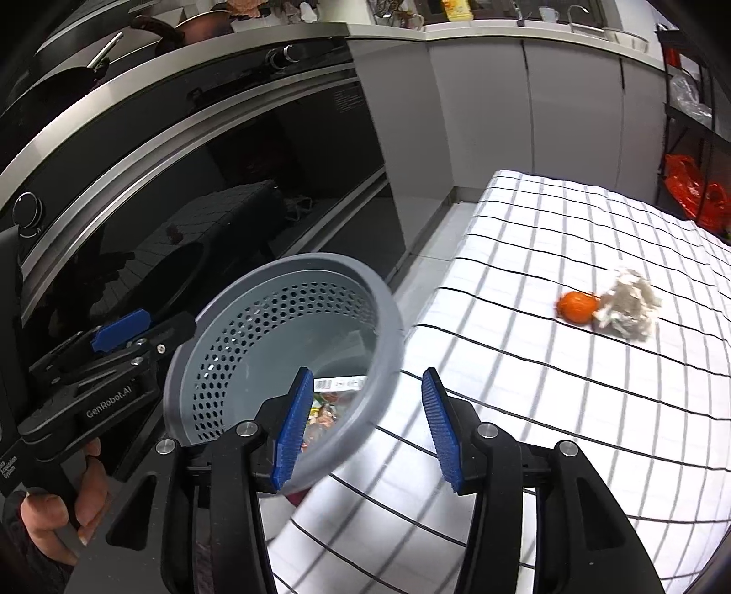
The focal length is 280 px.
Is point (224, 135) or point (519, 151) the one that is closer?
point (224, 135)

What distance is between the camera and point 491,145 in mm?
869

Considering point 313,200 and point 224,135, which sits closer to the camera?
point 224,135

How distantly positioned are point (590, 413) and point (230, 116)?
1.796 ft

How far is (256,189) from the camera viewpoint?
0.397 meters

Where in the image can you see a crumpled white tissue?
(630, 308)

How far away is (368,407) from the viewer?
0.181m

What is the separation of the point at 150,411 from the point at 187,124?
1.376 feet

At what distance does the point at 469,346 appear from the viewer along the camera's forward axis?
212mm

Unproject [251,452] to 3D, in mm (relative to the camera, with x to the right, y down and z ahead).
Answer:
(-32, 39, 66)

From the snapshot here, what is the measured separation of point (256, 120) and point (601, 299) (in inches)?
19.98

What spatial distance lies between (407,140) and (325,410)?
750 mm

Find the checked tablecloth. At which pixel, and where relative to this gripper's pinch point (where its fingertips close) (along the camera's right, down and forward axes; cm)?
[525,255], offset (16.7, -9.6, 13.3)

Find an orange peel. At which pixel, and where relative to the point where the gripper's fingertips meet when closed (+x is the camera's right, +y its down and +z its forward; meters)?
(576,307), offset (0.171, -0.040, 0.056)

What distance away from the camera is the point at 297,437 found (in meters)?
0.084

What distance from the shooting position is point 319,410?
16.23 inches

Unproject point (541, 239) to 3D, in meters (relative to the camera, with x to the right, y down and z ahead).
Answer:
(0.200, -0.083, 0.271)

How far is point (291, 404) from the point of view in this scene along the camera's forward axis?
88 millimetres

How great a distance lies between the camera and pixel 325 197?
0.528 metres

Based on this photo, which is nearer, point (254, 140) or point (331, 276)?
point (331, 276)
